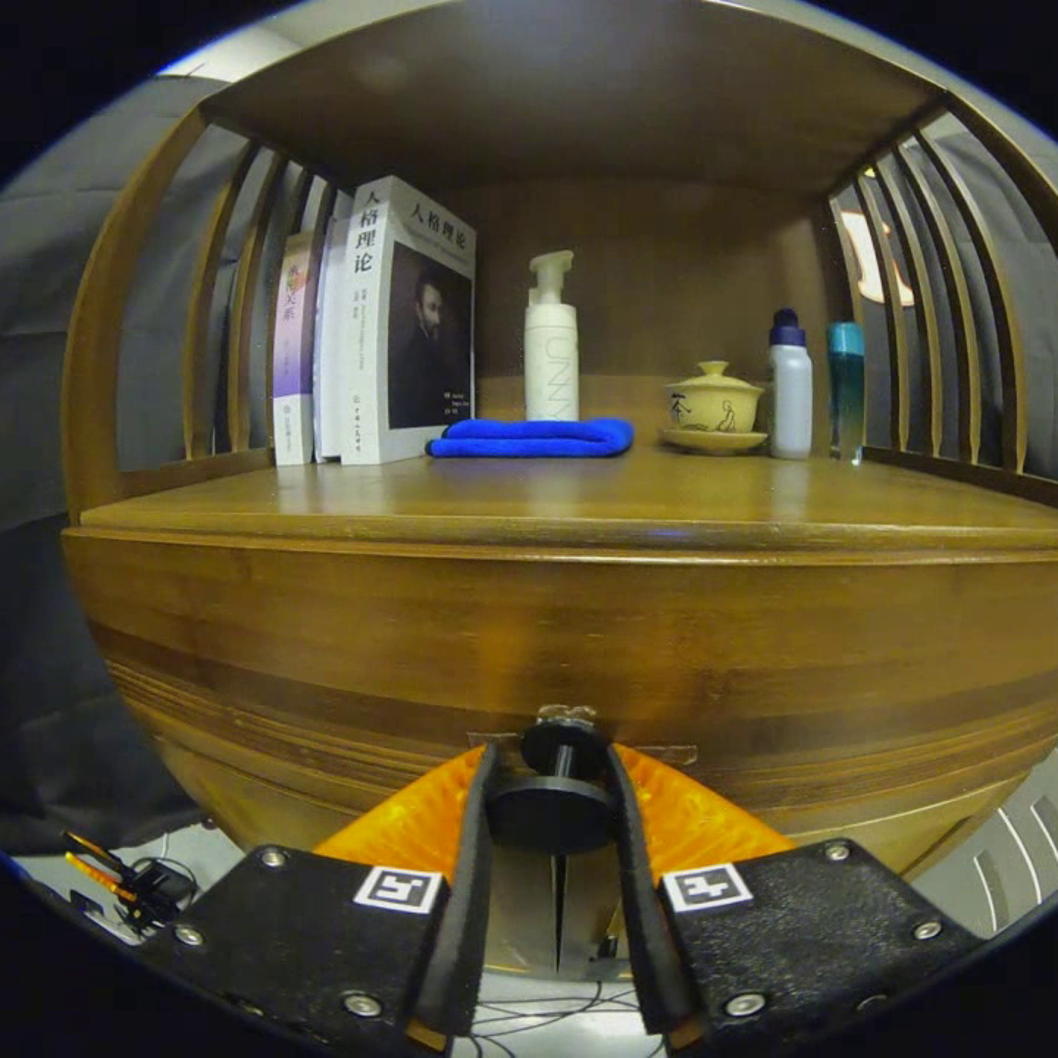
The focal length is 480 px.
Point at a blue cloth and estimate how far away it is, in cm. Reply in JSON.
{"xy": [481, 438], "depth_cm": 33.4}
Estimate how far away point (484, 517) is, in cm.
12.5
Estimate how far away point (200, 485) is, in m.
0.24
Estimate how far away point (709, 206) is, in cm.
35.9
